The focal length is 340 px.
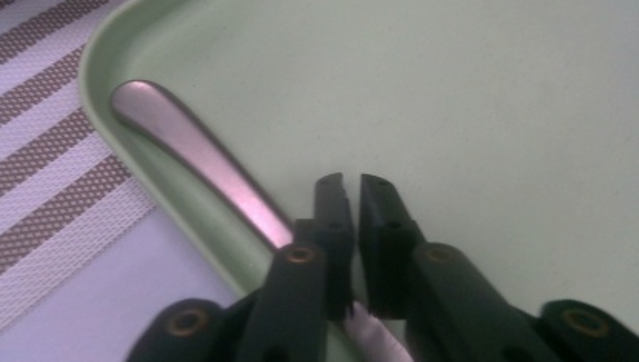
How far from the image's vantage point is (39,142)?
11.7cm

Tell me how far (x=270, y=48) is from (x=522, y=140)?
106 millimetres

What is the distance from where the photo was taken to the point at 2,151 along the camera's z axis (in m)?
0.115

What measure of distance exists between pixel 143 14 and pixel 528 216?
0.162m

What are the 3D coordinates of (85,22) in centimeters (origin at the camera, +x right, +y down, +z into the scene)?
(-9.3, -6.3, 13.2)

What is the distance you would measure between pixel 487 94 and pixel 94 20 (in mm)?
160

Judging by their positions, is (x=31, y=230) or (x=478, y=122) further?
(x=478, y=122)

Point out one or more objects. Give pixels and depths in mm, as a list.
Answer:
- silver metal utensil [193,156]: 118 mm

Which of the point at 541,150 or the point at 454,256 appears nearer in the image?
the point at 454,256

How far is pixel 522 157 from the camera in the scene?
128mm

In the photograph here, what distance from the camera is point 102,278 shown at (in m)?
0.108

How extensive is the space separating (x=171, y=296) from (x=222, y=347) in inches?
2.54

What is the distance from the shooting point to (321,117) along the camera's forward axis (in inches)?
4.98

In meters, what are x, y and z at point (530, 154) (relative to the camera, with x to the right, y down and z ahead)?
(0.082, -0.010, 0.129)

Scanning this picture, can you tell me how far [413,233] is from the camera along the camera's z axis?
0.244 ft

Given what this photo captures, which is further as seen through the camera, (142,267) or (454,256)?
(142,267)

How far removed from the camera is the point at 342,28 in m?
0.137

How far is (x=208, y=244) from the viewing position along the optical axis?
103 mm
